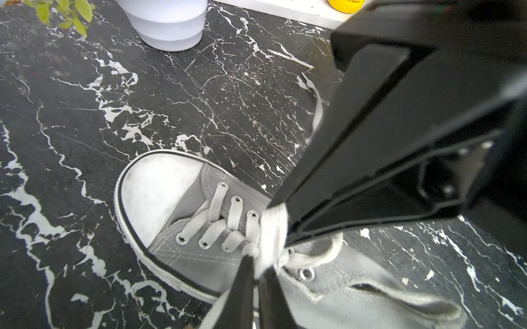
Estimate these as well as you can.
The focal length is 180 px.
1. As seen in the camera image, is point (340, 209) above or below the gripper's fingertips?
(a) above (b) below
a
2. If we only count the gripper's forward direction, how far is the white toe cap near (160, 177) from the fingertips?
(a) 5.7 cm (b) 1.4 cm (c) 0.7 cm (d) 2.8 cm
a
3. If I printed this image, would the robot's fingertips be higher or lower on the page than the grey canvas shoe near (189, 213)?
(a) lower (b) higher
a
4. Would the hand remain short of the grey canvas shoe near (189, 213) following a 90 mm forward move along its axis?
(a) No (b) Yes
a
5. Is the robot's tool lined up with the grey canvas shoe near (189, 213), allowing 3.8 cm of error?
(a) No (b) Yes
a
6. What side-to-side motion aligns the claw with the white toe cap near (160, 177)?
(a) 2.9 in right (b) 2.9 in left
b
